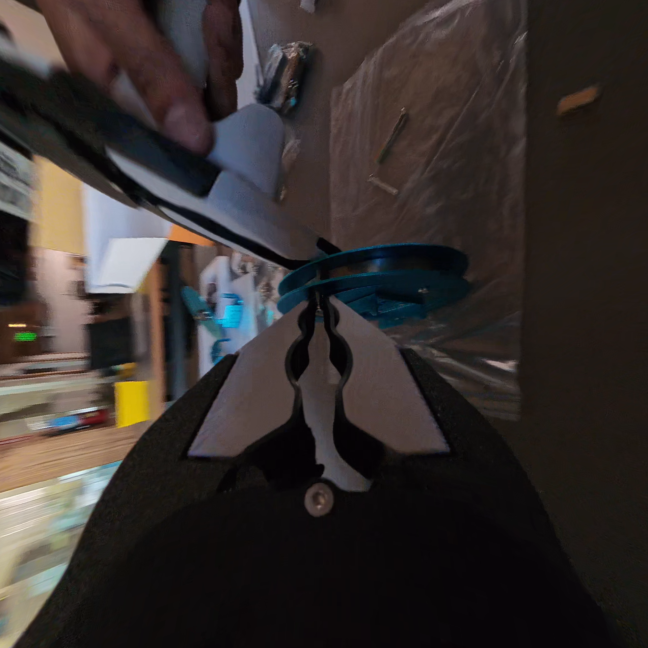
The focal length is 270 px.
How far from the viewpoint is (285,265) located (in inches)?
6.00

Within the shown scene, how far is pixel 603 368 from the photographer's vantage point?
5.56 inches

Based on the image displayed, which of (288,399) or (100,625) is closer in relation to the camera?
(100,625)

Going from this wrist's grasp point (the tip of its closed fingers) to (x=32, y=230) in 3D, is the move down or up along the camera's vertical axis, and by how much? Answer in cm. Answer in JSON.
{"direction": "up", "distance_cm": 3.4}

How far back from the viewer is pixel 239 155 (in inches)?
4.87

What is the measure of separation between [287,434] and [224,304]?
45.4 centimetres

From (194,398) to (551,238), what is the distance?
0.198 m

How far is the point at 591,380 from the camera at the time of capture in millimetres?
144

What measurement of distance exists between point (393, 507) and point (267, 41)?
57.2 cm

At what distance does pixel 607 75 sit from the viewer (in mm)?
139

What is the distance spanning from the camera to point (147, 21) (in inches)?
3.93

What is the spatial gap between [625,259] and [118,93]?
24.1 centimetres

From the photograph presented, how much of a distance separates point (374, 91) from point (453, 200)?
143 mm

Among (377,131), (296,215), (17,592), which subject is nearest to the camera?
(377,131)

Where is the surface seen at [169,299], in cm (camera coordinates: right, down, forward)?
(-71.2, -11.1, 125.3)

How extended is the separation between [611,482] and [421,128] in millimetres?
259

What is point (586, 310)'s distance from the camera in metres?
0.146

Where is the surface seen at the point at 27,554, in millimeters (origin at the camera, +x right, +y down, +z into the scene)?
(-3160, 2456, 2894)

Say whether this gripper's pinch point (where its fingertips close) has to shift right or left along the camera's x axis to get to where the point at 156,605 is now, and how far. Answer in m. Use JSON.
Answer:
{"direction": "left", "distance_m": 0.024}

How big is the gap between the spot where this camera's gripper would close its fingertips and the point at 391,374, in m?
0.077

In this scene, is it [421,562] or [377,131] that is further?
[377,131]

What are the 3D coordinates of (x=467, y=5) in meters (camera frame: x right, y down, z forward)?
(0.100, -0.222, 0.190)

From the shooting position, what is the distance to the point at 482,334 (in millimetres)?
184

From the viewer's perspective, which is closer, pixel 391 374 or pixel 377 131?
pixel 391 374

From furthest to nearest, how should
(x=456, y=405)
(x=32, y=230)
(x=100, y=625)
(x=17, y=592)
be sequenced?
(x=17, y=592)
(x=32, y=230)
(x=456, y=405)
(x=100, y=625)

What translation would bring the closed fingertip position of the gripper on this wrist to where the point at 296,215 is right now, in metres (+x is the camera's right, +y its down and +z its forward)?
(-0.036, -0.124, 0.195)

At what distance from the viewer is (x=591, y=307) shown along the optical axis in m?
0.145
